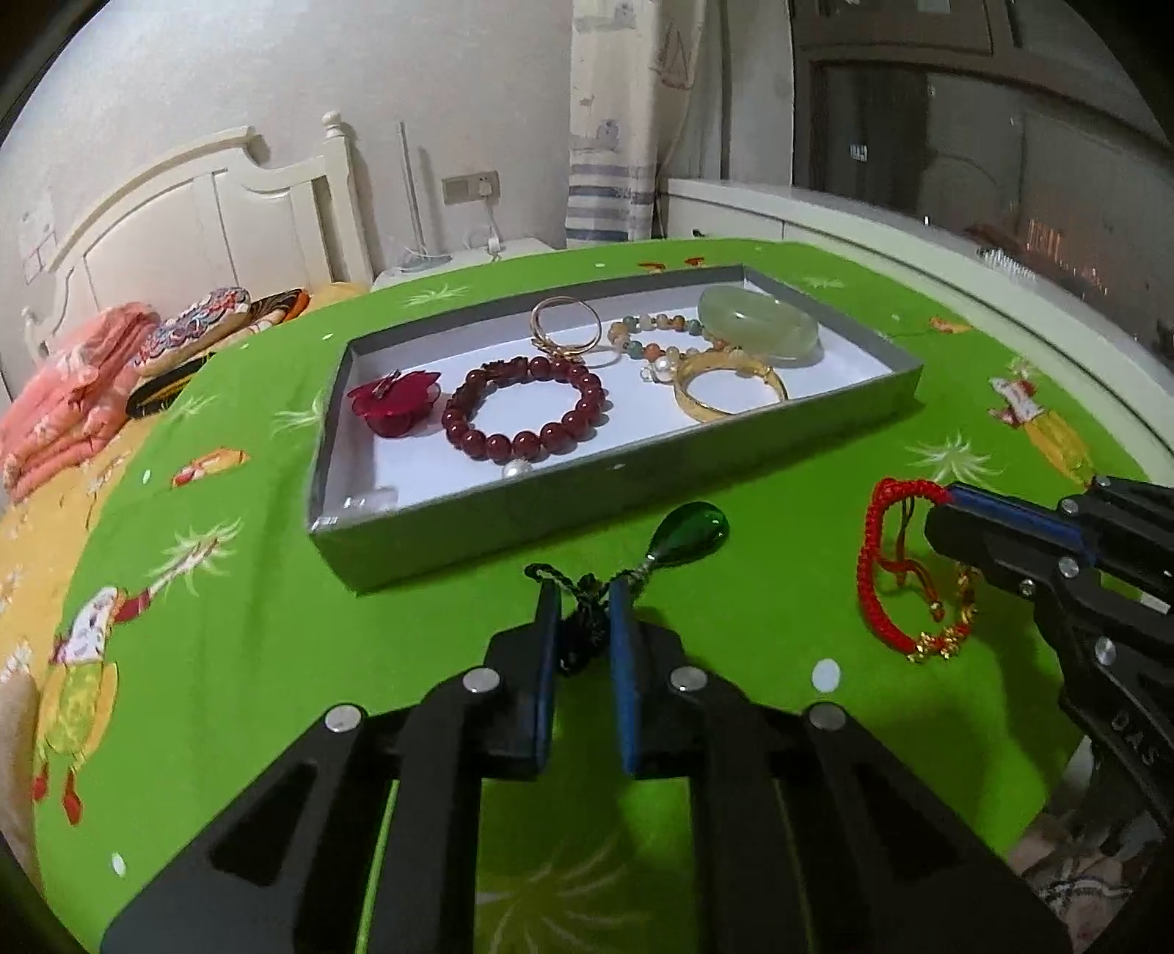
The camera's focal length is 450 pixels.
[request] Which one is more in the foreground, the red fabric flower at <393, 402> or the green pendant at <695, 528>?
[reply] The green pendant, I think.
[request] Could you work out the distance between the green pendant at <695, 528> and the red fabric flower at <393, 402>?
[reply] It's about 15 cm.
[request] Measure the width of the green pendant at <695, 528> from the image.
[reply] It measures about 2 cm.
